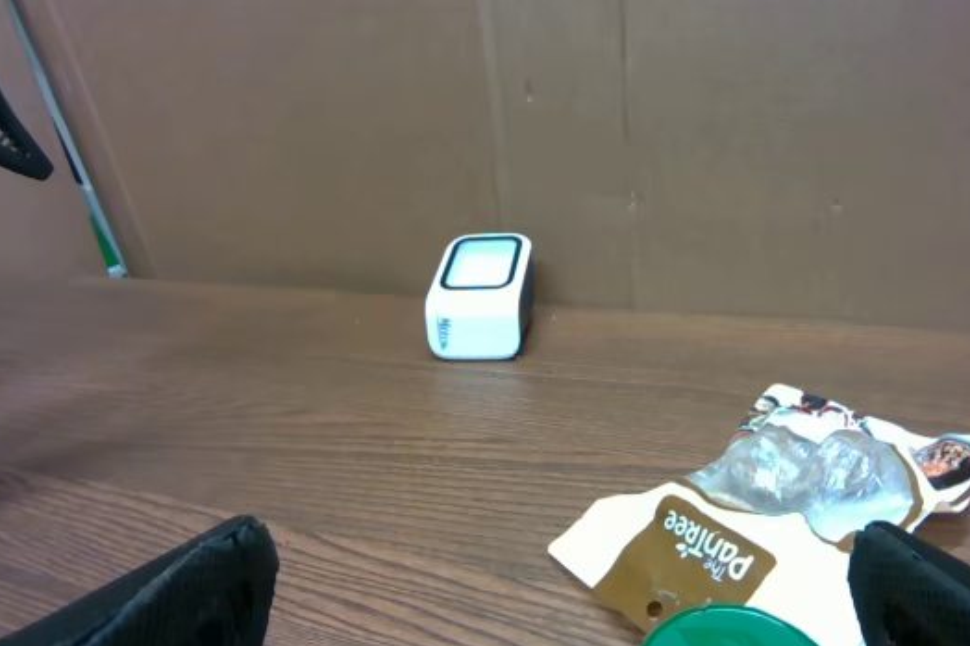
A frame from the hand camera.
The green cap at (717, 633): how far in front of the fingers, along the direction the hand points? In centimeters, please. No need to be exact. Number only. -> 6
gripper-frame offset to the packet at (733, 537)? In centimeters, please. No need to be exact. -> right 8, down 14, forward 15
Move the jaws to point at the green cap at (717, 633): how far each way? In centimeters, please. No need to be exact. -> right 5, down 10
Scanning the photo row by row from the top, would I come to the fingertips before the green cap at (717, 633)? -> yes
